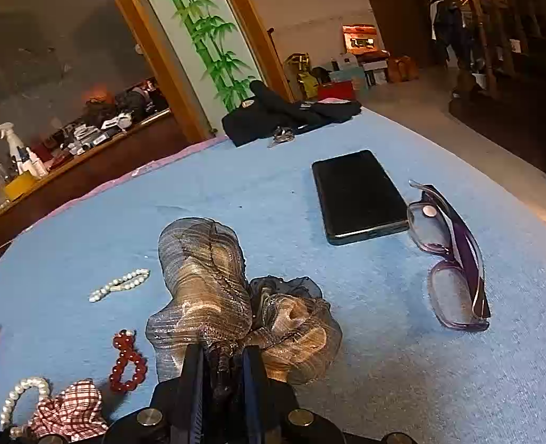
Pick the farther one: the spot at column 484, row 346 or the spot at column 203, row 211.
The spot at column 203, row 211 is further away.
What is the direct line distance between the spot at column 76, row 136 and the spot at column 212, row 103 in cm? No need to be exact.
42cm or so.
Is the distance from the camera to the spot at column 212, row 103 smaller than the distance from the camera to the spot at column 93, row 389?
no
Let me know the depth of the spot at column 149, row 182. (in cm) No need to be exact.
Close to 59cm.
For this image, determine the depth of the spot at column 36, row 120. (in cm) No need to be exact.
Roughly 85cm.
